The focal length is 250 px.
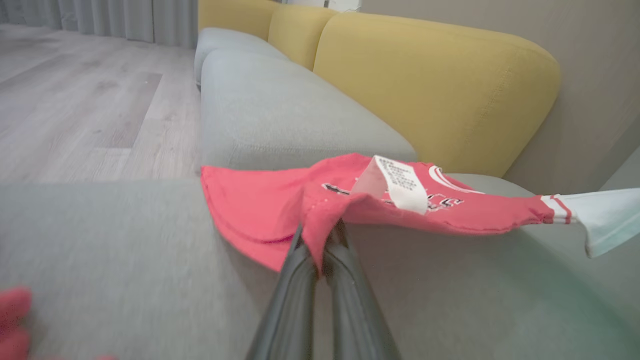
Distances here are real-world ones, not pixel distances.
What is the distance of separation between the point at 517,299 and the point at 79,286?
0.378 meters

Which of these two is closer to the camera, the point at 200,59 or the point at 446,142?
the point at 446,142

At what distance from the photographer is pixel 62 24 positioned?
241.6 centimetres

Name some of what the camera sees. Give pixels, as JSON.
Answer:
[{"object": "label", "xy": [400, 182]}]

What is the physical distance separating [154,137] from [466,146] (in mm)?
1212

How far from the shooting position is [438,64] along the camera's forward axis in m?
0.717

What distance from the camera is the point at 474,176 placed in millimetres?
597

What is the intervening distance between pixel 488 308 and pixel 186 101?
1.762 m

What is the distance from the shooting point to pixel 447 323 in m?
0.200

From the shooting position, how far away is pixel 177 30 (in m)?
2.855

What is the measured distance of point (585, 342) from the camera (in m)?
0.218

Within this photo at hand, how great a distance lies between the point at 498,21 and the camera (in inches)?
32.48

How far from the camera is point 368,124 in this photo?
72.8cm

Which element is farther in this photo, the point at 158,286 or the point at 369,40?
the point at 369,40

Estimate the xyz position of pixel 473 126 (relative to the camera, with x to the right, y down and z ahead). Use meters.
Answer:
(0.411, -0.171, 0.645)

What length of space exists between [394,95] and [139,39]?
3358 millimetres

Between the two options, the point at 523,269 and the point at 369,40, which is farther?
the point at 369,40

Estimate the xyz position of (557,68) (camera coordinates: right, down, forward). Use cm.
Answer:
(63.7, -32.9, 62.0)
